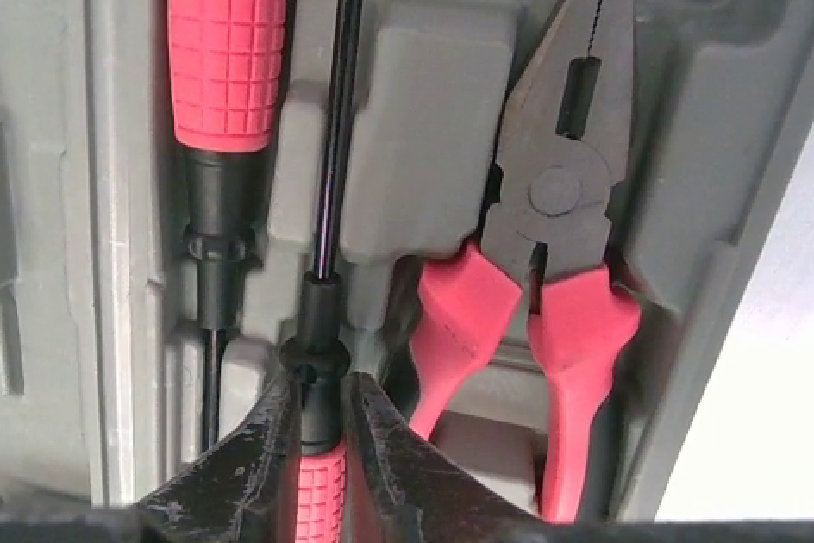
[request] From the camera's perspective, does the hand sit right or left of the bedded pliers located at (561, 147)?
[reply] left
[request] Moving 30 millimeters along the pointing direction, do the gripper's fingertips overshoot the bedded pliers located at (561, 147)? Answer yes or no.
[reply] yes
